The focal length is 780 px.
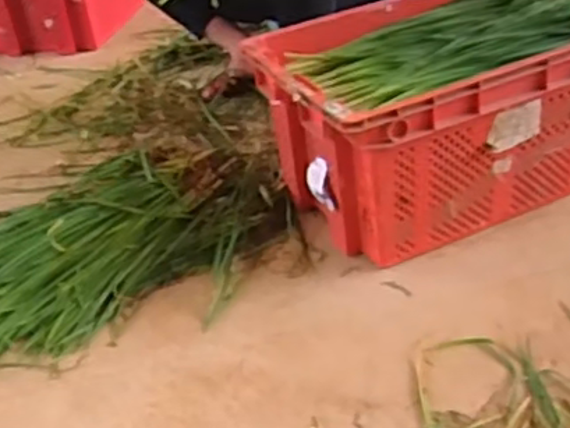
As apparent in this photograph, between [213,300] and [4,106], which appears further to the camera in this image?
[4,106]

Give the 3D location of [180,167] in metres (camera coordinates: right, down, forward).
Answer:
(-0.193, -0.083, 1.444)

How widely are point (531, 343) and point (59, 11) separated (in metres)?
1.66

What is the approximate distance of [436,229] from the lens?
1.30 meters

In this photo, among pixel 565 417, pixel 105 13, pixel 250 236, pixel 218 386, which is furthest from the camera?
pixel 105 13

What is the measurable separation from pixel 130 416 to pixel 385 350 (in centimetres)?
38.1

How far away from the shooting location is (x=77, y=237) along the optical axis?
1334 millimetres

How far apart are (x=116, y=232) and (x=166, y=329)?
20.9 centimetres

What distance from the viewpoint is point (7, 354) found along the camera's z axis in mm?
1216

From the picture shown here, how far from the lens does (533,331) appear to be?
1132 mm

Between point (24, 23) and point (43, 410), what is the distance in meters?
1.44

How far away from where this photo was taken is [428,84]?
4.023ft

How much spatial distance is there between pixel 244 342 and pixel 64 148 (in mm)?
818

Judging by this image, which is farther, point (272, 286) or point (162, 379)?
point (272, 286)

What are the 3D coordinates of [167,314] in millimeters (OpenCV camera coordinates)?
(-193, 166, 1277)

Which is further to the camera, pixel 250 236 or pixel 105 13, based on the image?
pixel 105 13

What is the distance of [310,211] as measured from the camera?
1454 mm

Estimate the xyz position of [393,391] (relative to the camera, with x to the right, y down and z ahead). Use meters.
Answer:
(0.152, 0.248, 1.076)

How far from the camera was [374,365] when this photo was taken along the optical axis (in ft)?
3.69

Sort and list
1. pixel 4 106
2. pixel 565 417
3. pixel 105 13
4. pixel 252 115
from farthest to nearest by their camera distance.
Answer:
1. pixel 105 13
2. pixel 4 106
3. pixel 252 115
4. pixel 565 417

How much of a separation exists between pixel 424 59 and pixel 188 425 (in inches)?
27.49

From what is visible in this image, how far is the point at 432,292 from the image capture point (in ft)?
4.04

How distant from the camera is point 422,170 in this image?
4.043 ft
